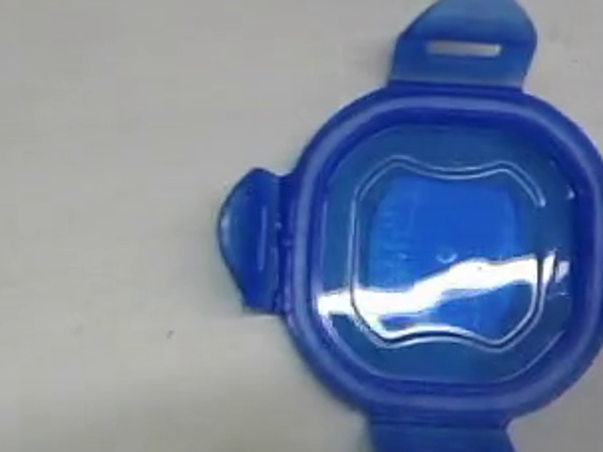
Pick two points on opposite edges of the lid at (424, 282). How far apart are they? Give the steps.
Physical size ~ 8.8 cm
Edge pixels: (319, 379), (585, 135)
Apparent size = sqrt((585 - 319)**2 + (379 - 135)**2) = 361 px
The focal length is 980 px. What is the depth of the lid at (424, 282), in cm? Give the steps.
Distance from the camera = focal length * physical size / apparent size = 980 * 8.8 / 361 = 23.9 cm
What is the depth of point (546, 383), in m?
0.233
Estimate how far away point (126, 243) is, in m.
0.237
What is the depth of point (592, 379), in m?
0.240
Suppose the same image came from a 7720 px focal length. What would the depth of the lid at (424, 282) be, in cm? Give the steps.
Distance from the camera = focal length * physical size / apparent size = 7720 * 8.8 / 361 = 188.2 cm
